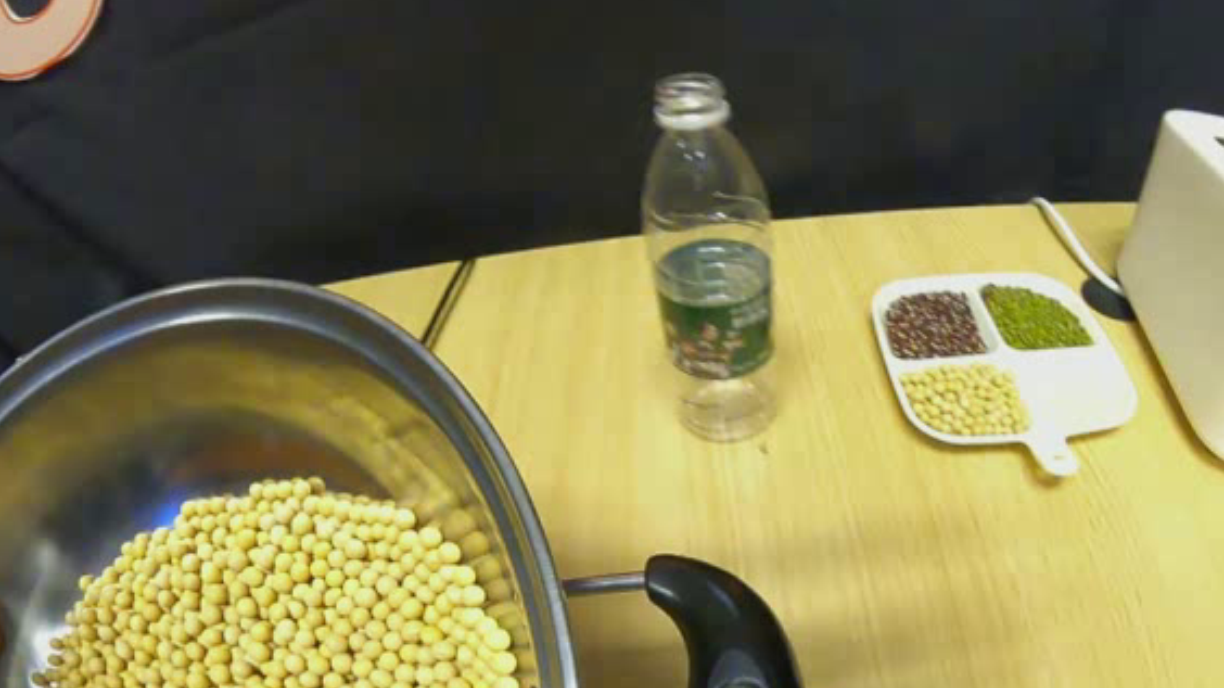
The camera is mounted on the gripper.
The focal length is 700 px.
If you were moving the white tray seen at <1077, 389> instead, would you move it right or left, as the camera sees it, to put it dead centre?
=> left
The white tray seen at <1077, 389> lands on which side, right or left, if the image is flipped top-to-bottom?
=> right
